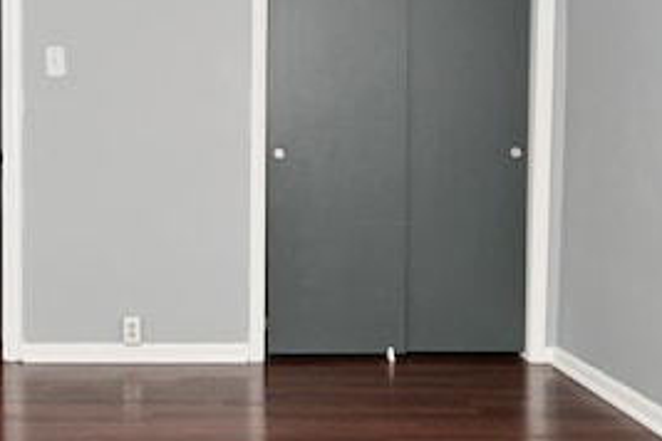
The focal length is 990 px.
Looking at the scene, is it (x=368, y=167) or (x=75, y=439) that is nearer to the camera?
(x=75, y=439)

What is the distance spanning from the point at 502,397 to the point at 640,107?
1.21 meters

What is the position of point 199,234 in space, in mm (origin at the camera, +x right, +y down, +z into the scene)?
(-577, 60, 4286)

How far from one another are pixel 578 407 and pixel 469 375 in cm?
55

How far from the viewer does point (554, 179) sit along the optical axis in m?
4.51

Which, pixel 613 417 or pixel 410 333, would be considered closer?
pixel 613 417

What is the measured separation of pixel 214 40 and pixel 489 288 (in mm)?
1671

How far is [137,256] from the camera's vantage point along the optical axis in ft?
13.9

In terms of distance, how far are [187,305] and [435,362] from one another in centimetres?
113

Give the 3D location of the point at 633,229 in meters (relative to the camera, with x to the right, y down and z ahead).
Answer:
(1.09, 0.02, 3.85)

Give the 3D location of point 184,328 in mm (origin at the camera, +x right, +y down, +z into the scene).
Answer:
(-647, 475, 4323)

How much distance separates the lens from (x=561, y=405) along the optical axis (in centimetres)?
394

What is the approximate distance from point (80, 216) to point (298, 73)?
3.78ft

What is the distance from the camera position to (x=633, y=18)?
3797 millimetres

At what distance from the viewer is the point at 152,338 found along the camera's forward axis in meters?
4.30

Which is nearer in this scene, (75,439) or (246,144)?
(75,439)

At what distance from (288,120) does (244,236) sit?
55cm

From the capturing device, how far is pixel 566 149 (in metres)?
4.44

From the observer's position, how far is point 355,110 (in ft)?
14.5

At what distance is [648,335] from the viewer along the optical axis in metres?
3.73

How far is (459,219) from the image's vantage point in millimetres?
4570
